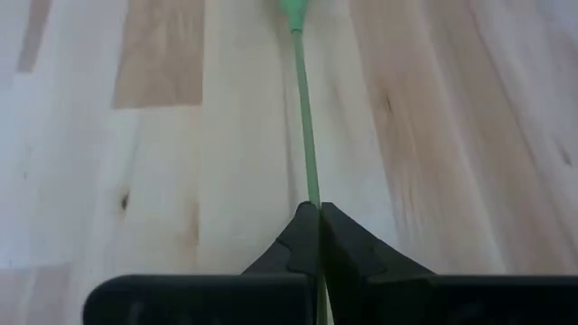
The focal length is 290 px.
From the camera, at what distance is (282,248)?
7.0 cm

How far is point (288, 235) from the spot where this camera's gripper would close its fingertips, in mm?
33

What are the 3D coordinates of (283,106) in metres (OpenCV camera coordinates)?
(-0.003, -0.029, 0.150)

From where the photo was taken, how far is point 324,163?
13.9 cm

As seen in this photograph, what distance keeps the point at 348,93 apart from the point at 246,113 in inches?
2.14

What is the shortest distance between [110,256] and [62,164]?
0.167 ft

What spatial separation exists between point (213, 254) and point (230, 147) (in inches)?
1.94

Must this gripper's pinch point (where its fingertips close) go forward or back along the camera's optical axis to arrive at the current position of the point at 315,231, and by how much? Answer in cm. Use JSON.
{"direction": "back", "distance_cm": 2.9}

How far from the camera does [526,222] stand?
0.433 feet

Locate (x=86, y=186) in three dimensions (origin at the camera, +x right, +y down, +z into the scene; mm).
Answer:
(-92, 10, 131)

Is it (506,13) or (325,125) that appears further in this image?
(506,13)

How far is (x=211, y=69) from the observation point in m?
0.157

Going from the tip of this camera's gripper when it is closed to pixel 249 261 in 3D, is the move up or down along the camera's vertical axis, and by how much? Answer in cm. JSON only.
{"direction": "down", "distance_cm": 2.2}

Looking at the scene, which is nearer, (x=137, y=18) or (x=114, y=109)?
(x=114, y=109)

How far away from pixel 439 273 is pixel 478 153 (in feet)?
0.207

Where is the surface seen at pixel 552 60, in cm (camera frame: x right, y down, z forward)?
(15.0, -5.9, 16.6)

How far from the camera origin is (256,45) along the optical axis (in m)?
0.163

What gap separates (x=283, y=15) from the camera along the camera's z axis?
6.77 inches

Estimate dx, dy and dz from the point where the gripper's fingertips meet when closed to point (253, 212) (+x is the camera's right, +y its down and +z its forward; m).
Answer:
(-0.027, 0.003, 0.021)

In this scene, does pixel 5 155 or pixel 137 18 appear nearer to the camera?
pixel 5 155

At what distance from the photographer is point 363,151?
0.142m

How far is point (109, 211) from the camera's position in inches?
5.03

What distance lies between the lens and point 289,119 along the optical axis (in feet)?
0.483

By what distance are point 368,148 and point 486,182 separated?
58 millimetres

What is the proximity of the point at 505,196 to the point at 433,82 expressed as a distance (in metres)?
0.067
